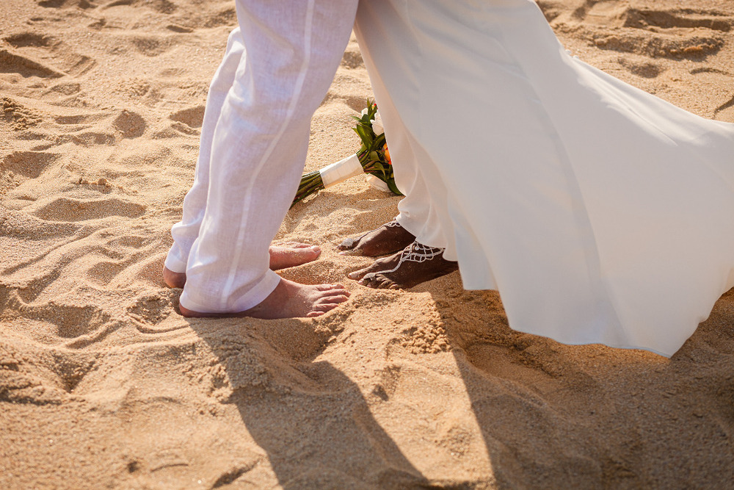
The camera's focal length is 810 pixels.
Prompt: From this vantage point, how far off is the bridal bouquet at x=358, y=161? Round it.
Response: Maybe 139 cm.

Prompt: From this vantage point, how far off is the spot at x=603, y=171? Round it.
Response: Maybe 99 cm.

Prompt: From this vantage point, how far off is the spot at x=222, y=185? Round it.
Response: Maybe 97 cm.

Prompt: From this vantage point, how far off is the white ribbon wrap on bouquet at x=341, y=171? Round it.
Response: Maybe 140 cm.

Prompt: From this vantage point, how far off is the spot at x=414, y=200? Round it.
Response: Maybe 118 cm.

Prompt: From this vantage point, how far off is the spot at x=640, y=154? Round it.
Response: Maybe 101 cm.

